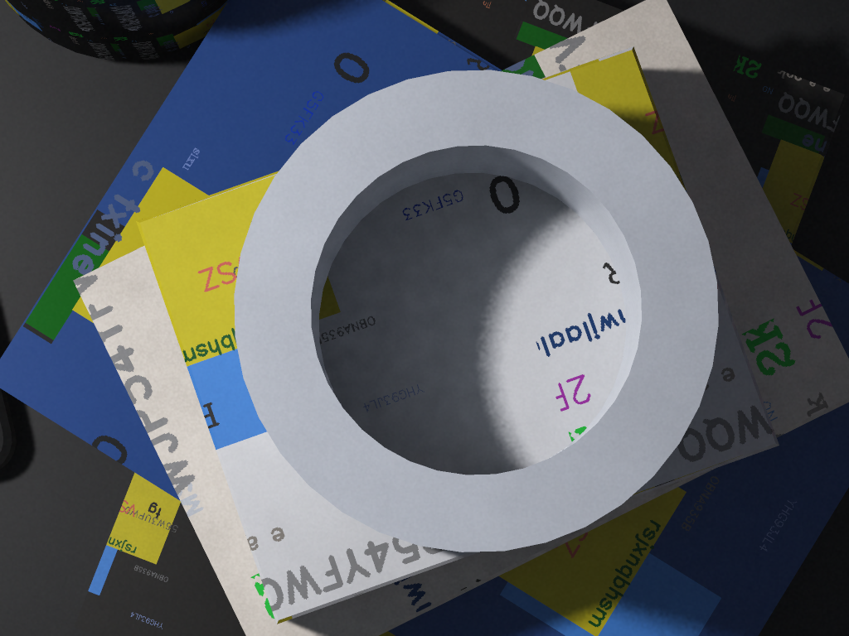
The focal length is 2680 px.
camera depth of the spot at (x=506, y=426): 26.0 inches
the spot at (x=87, y=420) depth: 27.8 inches
sensor-to-spot at (x=151, y=367) distance: 27.3 inches
the spot at (x=633, y=157) distance from lens: 24.3 inches
point-to-point distance the spot at (x=799, y=541)–the spot at (x=506, y=426): 3.8 inches
line length the spot at (x=240, y=200) to the spot at (x=586, y=83): 3.6 inches
the spot at (x=586, y=83) depth value: 26.2 inches
